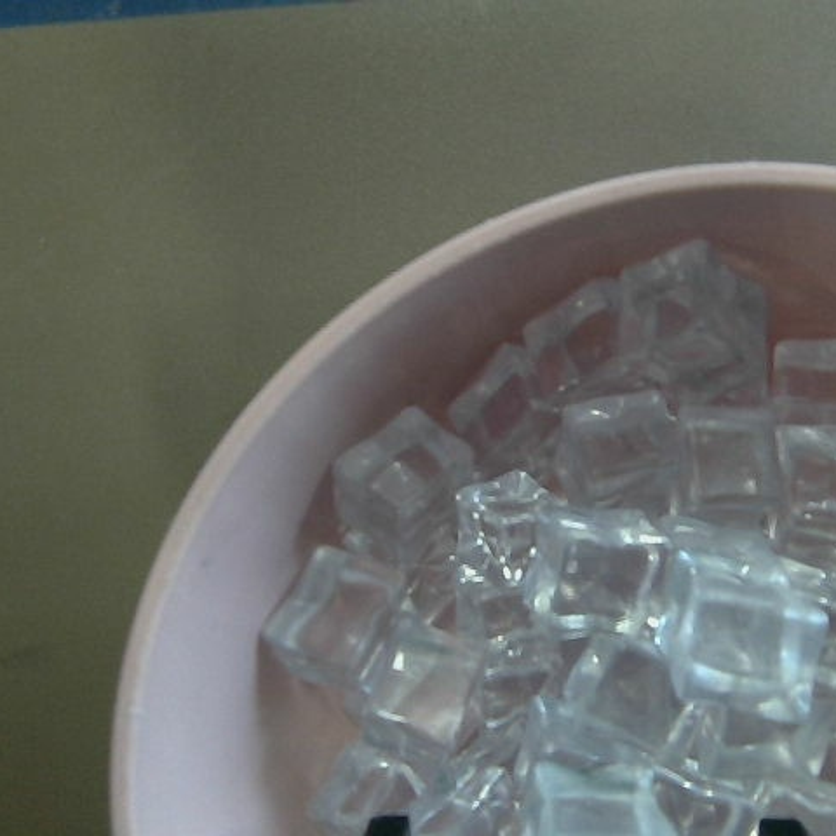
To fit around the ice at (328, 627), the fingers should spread 2 centimetres.
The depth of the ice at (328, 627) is 17 centimetres.
